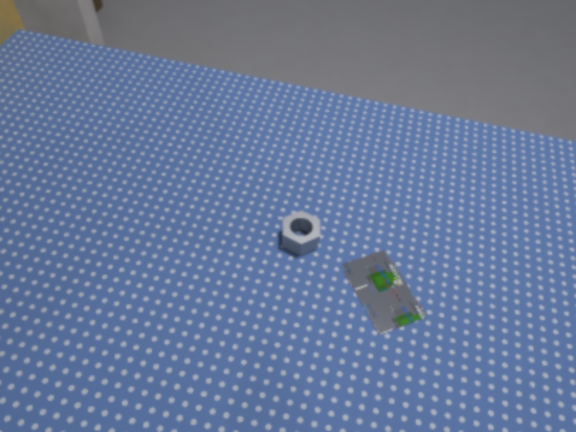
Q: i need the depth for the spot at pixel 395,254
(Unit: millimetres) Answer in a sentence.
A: It's roughly 517 mm from the lens.
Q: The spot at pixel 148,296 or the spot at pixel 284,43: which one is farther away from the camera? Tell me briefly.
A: the spot at pixel 284,43
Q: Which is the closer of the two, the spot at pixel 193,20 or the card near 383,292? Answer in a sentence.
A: The card near 383,292 is closer.
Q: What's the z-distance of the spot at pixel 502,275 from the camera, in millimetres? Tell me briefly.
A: Depth: 506 mm.
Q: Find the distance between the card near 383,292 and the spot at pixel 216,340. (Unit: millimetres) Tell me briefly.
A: Estimated: 172 mm.
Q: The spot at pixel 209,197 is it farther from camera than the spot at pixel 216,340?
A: yes
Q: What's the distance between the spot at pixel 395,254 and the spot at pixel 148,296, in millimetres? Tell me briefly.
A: About 257 mm, straight-line.
